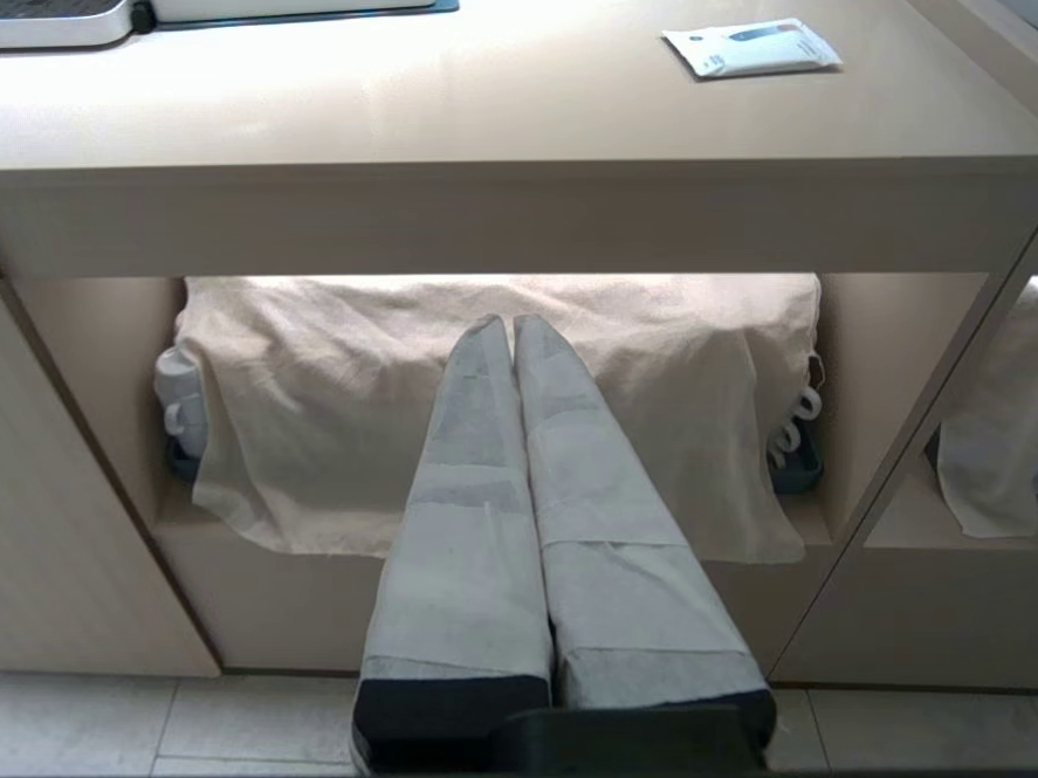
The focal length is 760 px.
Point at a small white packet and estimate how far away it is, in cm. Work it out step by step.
Position in the image: (751, 48)
Endpoints: (678, 55), (827, 42)
Apparent size = √((827 - 678)² + (55 - 42)²) = 150 px
Actual size ≈ 12.8 cm
Depth = focal length × actual size / apparent size = 760 × 12.8 / 150 = 64.9 cm
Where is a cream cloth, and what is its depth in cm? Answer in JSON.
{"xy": [351, 421], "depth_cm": 89.9}
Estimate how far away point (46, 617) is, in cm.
106.2
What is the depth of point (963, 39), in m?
0.635
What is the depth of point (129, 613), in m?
1.042
